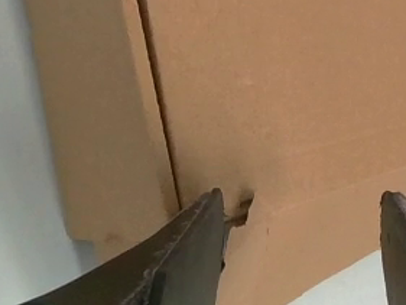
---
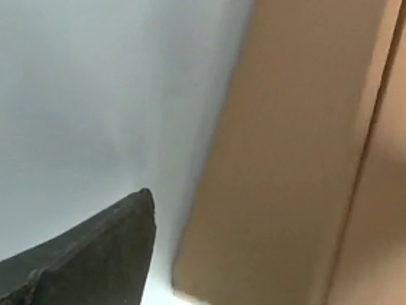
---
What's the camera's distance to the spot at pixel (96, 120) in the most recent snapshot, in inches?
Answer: 6.2 inches.
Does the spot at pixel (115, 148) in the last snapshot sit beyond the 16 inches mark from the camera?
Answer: Nope.
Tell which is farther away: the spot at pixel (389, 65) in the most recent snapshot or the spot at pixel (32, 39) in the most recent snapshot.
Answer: The spot at pixel (32, 39) in the most recent snapshot.
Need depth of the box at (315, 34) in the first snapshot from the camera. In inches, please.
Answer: 7.5 inches.
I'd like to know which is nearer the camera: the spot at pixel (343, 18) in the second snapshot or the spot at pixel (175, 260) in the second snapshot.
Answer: The spot at pixel (343, 18) in the second snapshot.
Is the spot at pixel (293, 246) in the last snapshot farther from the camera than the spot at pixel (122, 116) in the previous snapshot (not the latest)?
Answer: Nope.
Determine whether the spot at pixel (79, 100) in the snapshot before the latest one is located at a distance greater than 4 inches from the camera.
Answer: Yep.
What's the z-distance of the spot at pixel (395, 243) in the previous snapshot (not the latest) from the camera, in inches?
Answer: 4.7 inches.
